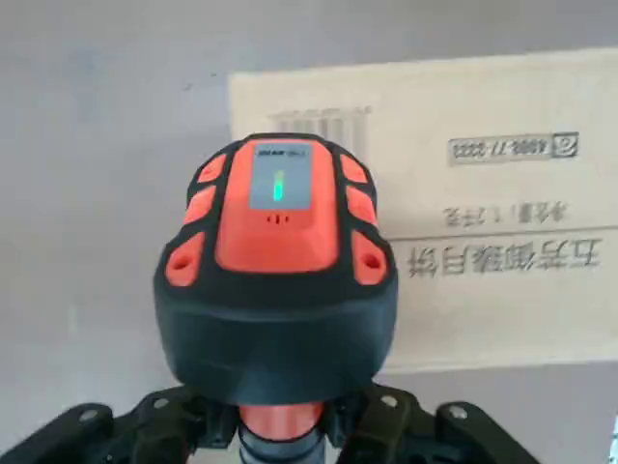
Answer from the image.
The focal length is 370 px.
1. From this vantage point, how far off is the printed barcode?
Approximately 8.7 in.
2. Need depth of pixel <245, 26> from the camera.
Approximately 16.8 in.
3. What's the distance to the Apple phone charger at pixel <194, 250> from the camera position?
No Apple phone charger in this image.
